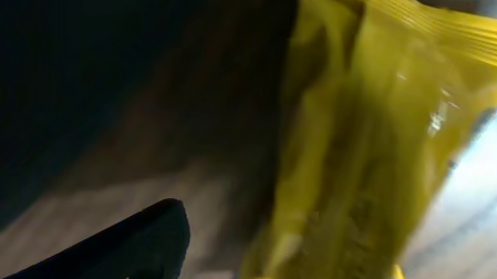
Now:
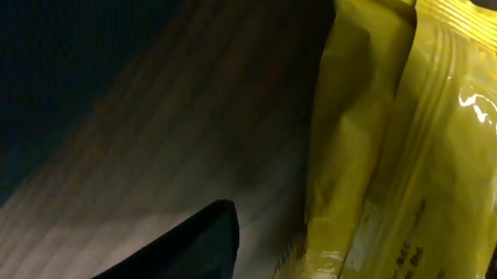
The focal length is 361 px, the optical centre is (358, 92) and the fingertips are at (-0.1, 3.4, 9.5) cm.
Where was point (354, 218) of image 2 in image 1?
[316, 183]
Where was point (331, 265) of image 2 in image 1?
[298, 225]
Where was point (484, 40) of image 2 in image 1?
[427, 32]
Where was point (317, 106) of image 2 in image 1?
[283, 88]
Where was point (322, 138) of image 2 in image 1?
[289, 113]
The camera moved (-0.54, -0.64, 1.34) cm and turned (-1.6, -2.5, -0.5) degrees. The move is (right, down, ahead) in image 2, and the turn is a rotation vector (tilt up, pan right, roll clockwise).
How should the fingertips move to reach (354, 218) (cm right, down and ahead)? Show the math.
In image 1: (316, 183)
Lens distortion: small
Without the rotation = (316, 183) rotated by (1.6, 2.5, 0.5) degrees = (331, 172)
Disparity in y = 172 - 218 = -46 px
Pixels from centre = 172 - 92 = 80 px
Depth = (focal length * move down - pixels from centre * move ahead) / disparity = (361 * (-0.64) - 80 * 1.34) / (-46) = (-231.04 - 107.2) / (-46) = -338.24 / (-46) = 7.4 cm
Right of the camera = (x - centre x) * depth / focal length = (354 - 358) * 7.4 / 361 = -0.1 cm
Down from the camera = (y - centre y) * depth / focal length = (218 - 92) * 7.4 / 361 = 2.6 cm
Offset = (right, down, depth) - fingertips = (-0.1, 2.6, 7.4) - (-0.1, 3.4, 9.5) = (0.0, -0.8, -2.1) cm
Between the fingers? maybe
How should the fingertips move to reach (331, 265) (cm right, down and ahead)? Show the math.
In image 1: (298, 225)
Lens distortion: small
Without the rotation = (298, 225) rotated by (1.6, 2.5, 0.5) degrees = (313, 212)
Disparity in y = 212 - 265 = -53 px
Pixels from centre = 212 - 92 = 120 px
Depth = (focal length * move down - pixels from centre * move ahead) / disparity = (361 * (-0.64) - 120 * 1.34) / (-53) = (-231.04 - 160.8) / (-53) = -391.84 / (-53) = 7.4 cm
Right of the camera = (x - centre x) * depth / focal length = (331 - 358) * 7.4 / 361 = -0.6 cm
Down from the camera = (y - centre y) * depth / focal length = (265 - 92) * 7.4 / 361 = 3.5 cm
Offset = (right, down, depth) - fingertips = (-0.6, 3.5, 7.4) - (-0.1, 3.4, 9.5) = (-0.5, 0.1, -2.1) cm
Between the fingers? yes
